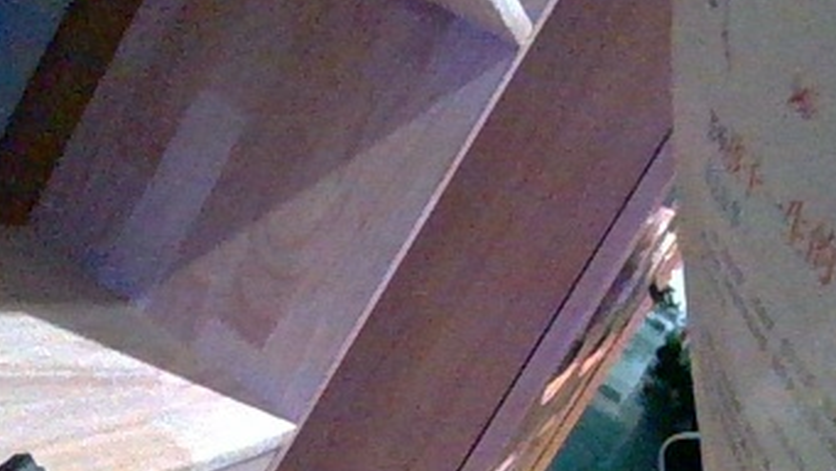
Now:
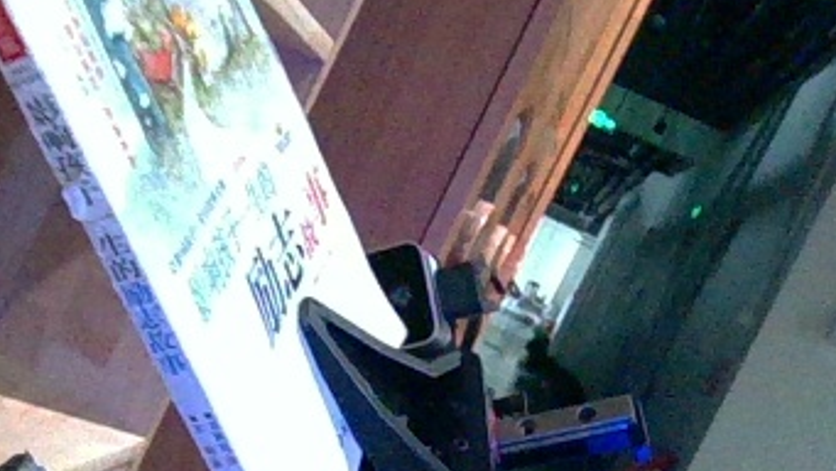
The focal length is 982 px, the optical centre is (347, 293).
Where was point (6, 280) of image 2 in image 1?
[170, 250]
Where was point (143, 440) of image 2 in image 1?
[294, 427]
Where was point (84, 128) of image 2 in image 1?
moved
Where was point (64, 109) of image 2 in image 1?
moved
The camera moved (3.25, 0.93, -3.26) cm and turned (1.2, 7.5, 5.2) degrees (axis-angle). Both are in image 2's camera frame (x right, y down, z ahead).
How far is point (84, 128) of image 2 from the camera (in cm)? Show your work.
Same point in image 1: it moved, so can't triangulate
Depth ≈ 18.5 cm
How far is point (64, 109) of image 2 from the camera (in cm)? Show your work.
Same point in image 1: it moved, so can't triangulate
Depth ≈ 18.0 cm
